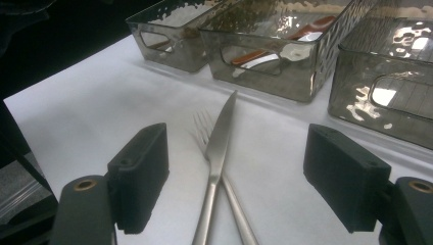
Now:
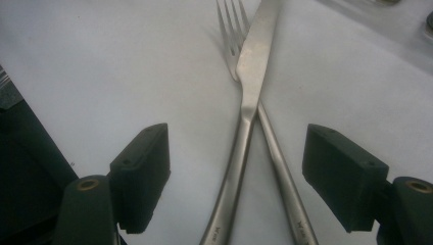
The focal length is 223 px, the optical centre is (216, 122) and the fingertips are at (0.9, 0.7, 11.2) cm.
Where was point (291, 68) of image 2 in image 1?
[245, 148]
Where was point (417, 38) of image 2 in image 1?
[326, 121]
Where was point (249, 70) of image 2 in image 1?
[215, 151]
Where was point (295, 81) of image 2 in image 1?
[249, 155]
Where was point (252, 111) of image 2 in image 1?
[217, 178]
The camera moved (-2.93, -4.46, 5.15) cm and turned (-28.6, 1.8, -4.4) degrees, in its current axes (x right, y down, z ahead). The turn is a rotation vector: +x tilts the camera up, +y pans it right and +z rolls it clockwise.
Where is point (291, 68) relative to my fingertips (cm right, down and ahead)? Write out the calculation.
In image 1: (245, 148)
Lens distortion: small
With the camera's turn undone = (245, 148) rotated by (28.6, -1.8, 4.4) degrees = (242, 34)
Shift in x = 242 - 291 = -49 px
Pixels from centre = 242 - 216 = 26 px
Depth = (focal length * move right - pixels from centre * move ahead) / shift = (223 * (-2.93) - 26 * 5.15) / (-49) = (-653.39 - 133.9) / (-49) = -787.29 / (-49) = 16.1 cm
Right of the camera = (x - centre x) * depth / focal length = (291 - 216) * 16.1 / 223 = 5.4 cm
Down from the camera = (y - centre y) * depth / focal length = (68 - 122) * 16.1 / 223 = -3.9 cm
From the fingertips = (right, down, depth) - fingertips = (5.4, -3.9, 16.1) - (0.9, 0.7, 11.2) = (4.5, -4.6, 4.9) cm
Is that point where the fingertips would close? no
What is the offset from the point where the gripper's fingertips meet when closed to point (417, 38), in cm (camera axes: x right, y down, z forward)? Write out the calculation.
In image 1: (326, 121)
Lens distortion: small
With the camera's turn undone = (326, 121) rotated by (28.6, -1.8, 4.4) degrees = (335, 10)
Shift in x = 335 - 417 = -82 px
Pixels from centre = 335 - 216 = 119 px
Depth = (focal length * move right - pixels from centre * move ahead) / shift = (223 * (-2.93) - 119 * 5.15) / (-82) = (-653.39 - 612.85) / (-82) = -1266.24 / (-82) = 15.4 cm
Right of the camera = (x - centre x) * depth / focal length = (417 - 216) * 15.4 / 223 = 13.9 cm
Down from the camera = (y - centre y) * depth / focal length = (38 - 122) * 15.4 / 223 = -5.8 cm
From the fingertips = (right, down, depth) - fingertips = (13.9, -5.8, 15.4) - (0.9, 0.7, 11.2) = (13.0, -6.5, 4.2) cm
Is that point where the fingertips would close? no
